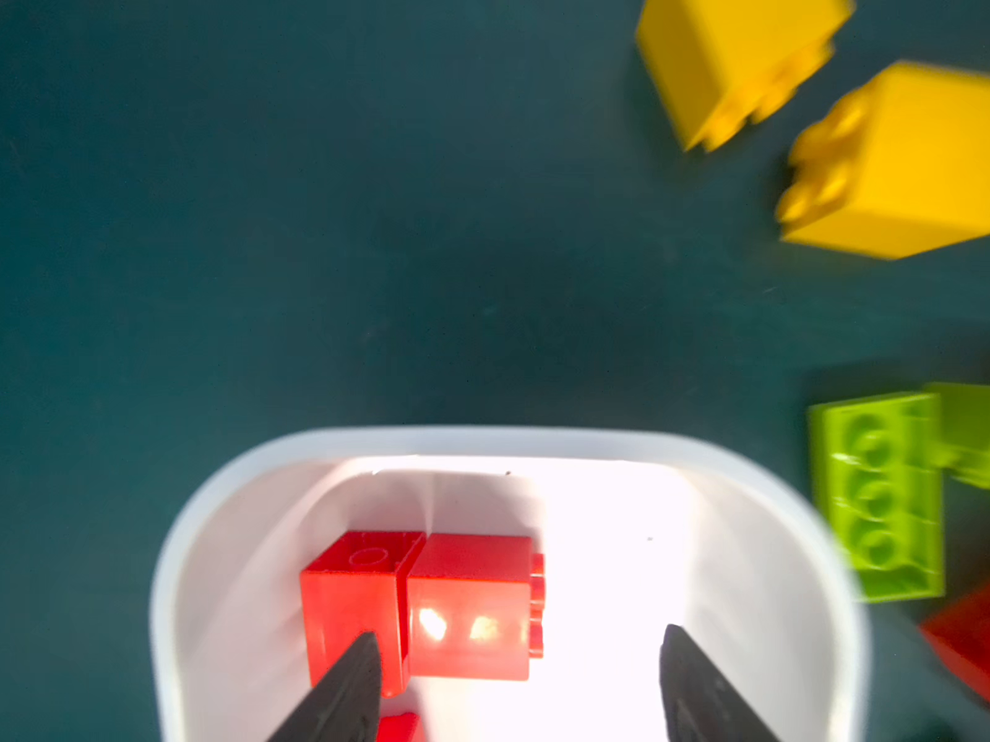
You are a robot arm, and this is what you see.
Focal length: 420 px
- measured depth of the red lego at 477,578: 12.7 centimeters.
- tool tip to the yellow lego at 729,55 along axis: 6.8 centimeters.
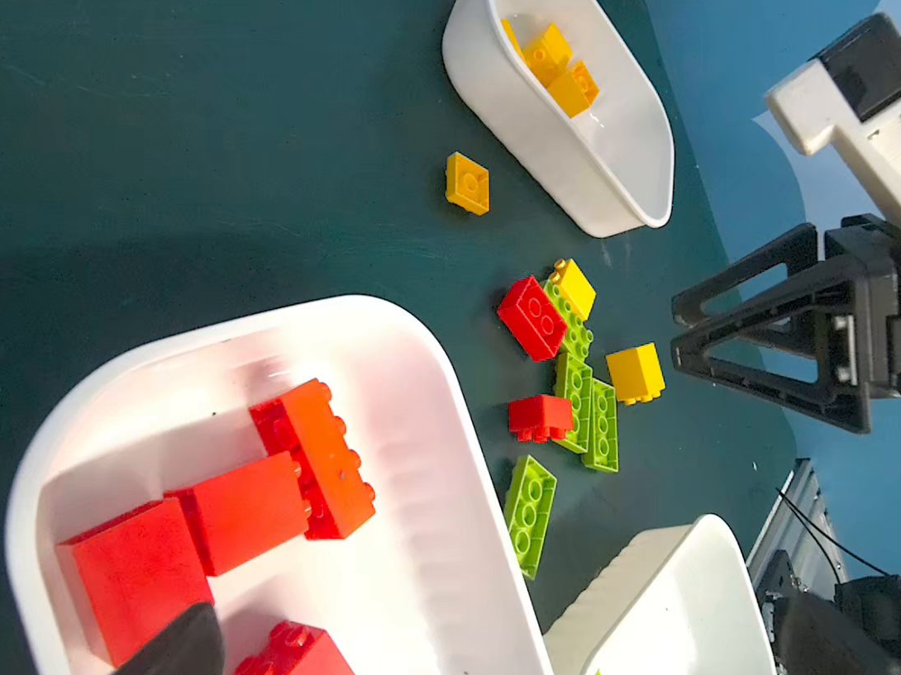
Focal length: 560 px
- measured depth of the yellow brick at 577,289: 44.1 centimeters.
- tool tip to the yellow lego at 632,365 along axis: 33.0 centimeters.
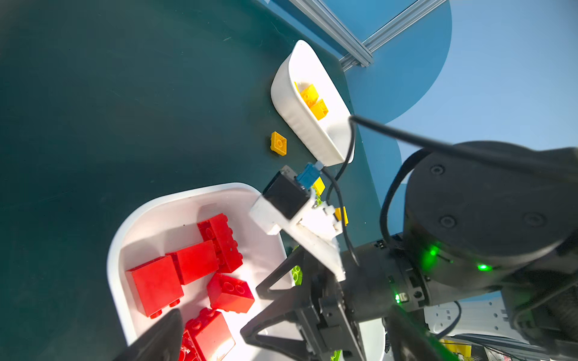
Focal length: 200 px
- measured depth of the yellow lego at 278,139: 36.7 centimeters.
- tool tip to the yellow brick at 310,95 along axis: 43.7 centimeters.
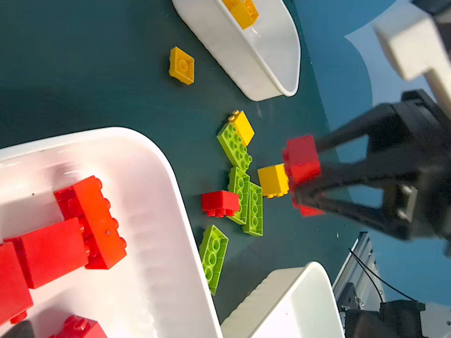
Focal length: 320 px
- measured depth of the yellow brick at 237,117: 43.2 centimeters.
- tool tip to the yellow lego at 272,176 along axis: 33.2 centimeters.
